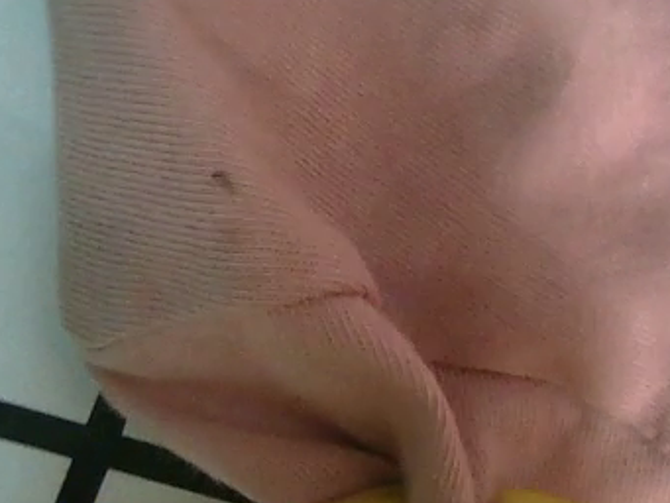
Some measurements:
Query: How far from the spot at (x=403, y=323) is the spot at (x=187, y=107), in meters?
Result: 0.036 m
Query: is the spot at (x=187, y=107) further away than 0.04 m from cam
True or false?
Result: True
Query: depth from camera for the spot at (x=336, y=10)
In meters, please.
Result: 0.097 m
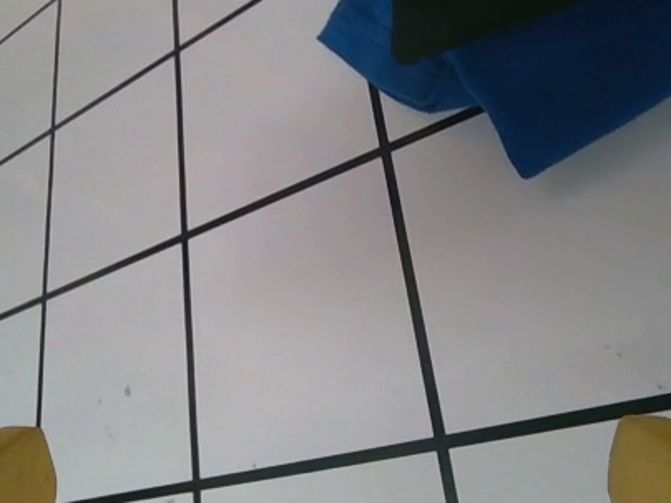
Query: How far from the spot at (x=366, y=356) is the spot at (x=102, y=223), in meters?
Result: 0.164 m
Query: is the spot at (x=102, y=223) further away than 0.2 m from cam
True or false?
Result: True
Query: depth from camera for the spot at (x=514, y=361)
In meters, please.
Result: 0.191 m
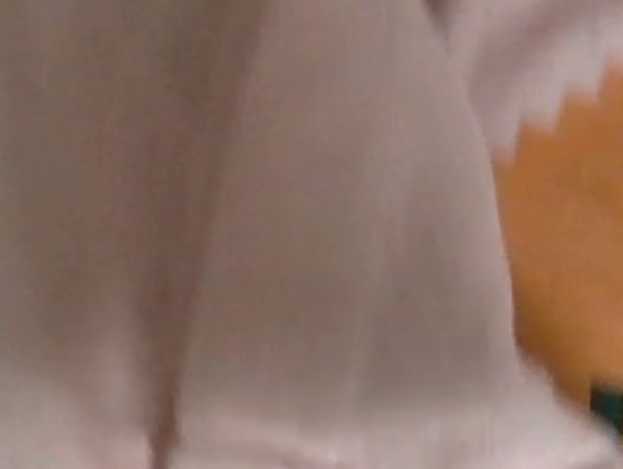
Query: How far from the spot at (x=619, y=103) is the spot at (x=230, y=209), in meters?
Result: 0.071 m
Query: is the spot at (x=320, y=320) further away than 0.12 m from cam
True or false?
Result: True
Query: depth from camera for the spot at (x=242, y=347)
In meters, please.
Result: 0.154 m
